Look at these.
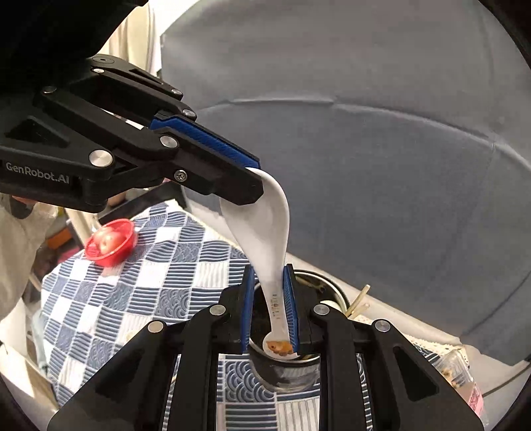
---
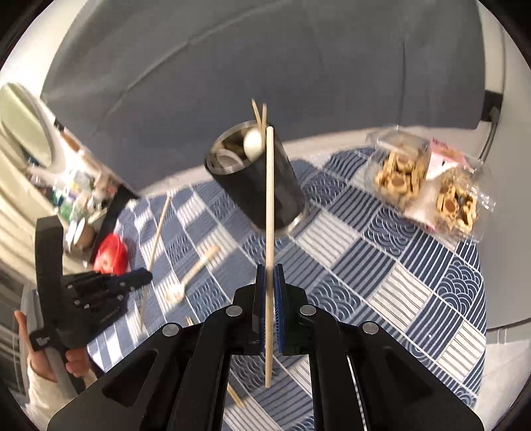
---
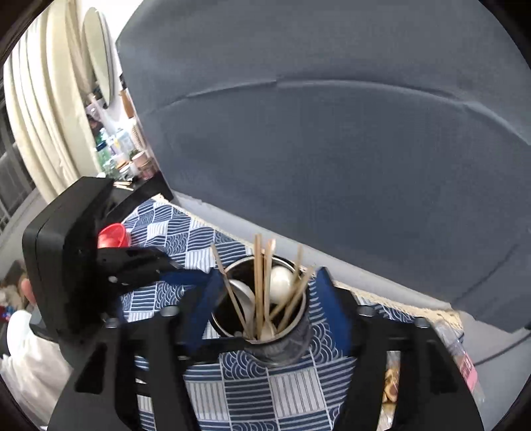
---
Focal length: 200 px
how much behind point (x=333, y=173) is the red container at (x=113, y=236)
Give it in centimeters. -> 23.3
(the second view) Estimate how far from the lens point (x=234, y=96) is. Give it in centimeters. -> 35.8
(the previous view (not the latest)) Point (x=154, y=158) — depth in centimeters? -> 54.2
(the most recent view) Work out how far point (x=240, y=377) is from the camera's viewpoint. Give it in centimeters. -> 25.3
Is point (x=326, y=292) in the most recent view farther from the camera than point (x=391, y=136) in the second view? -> no
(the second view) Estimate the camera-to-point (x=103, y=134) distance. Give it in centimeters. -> 44.5
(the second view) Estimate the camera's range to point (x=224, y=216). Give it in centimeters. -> 42.6
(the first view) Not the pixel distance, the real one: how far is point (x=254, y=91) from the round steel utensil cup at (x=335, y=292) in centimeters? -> 32.4
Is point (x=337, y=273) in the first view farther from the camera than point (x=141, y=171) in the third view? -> no
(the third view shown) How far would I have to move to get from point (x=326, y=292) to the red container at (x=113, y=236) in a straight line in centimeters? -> 62.0
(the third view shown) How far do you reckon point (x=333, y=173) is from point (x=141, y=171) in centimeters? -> 70.3
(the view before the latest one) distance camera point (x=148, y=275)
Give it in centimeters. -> 22.4
